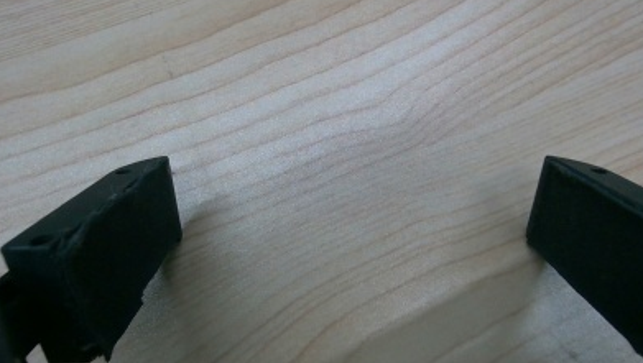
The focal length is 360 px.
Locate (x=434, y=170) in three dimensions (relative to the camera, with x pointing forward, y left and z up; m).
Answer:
(0.104, -0.033, 0.003)

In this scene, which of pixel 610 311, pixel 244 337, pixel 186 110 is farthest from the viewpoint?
pixel 186 110

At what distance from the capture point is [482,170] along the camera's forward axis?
0.104m

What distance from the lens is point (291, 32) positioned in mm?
121

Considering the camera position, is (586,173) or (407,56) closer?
(586,173)

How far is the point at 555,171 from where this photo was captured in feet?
0.244

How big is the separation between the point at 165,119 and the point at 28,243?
0.064 m

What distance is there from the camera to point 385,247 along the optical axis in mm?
96

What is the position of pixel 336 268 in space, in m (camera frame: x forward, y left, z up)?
(0.094, -0.004, -0.023)

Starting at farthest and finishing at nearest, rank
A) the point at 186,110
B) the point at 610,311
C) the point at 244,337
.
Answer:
the point at 186,110 > the point at 244,337 > the point at 610,311

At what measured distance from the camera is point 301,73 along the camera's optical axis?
11.5 centimetres

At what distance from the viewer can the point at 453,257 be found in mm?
95

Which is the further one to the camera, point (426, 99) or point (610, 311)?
point (426, 99)

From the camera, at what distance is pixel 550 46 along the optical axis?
0.120 meters

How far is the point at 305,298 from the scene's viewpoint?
3.61 inches

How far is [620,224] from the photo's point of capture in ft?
0.199

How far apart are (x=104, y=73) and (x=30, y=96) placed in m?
0.023

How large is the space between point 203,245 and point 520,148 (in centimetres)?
9.6

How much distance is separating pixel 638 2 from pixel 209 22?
15.4 centimetres

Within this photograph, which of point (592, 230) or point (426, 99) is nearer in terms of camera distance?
point (592, 230)

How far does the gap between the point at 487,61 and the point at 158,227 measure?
111mm

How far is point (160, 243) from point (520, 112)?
4.28 inches

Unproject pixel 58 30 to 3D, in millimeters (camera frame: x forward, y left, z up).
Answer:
(121, 89, 51)
